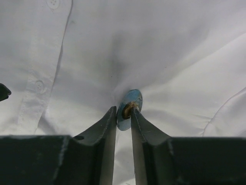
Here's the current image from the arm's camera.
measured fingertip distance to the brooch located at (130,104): 1.1cm
